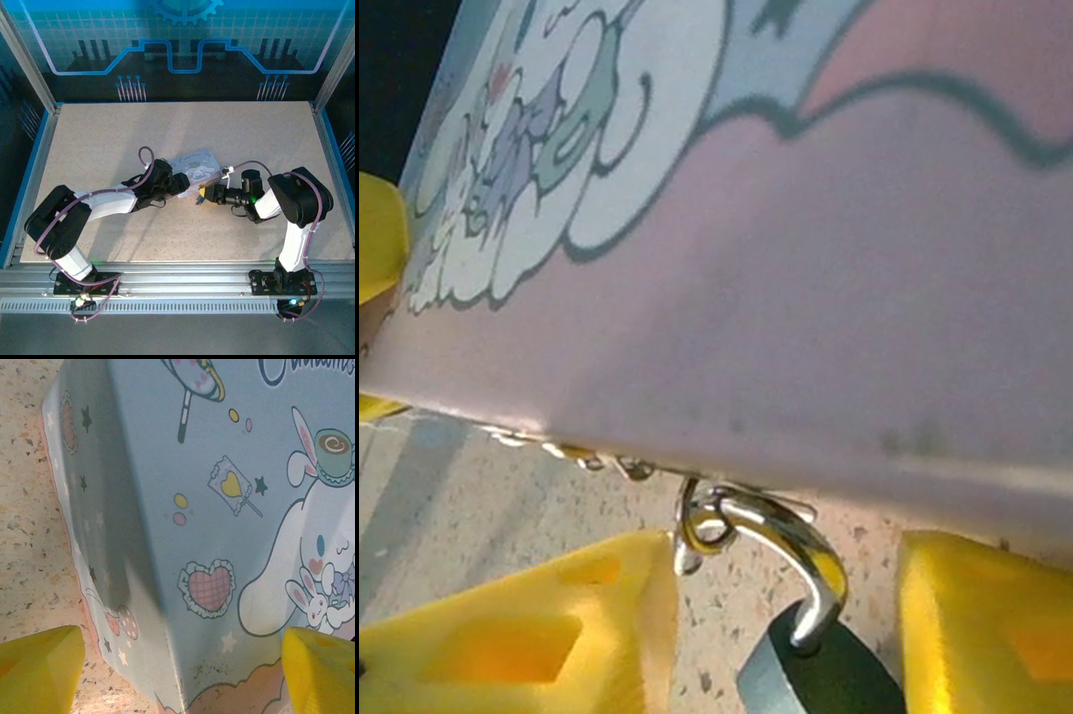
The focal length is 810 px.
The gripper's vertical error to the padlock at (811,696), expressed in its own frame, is 0.6 inches down.
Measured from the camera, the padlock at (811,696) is 3.7 inches away.
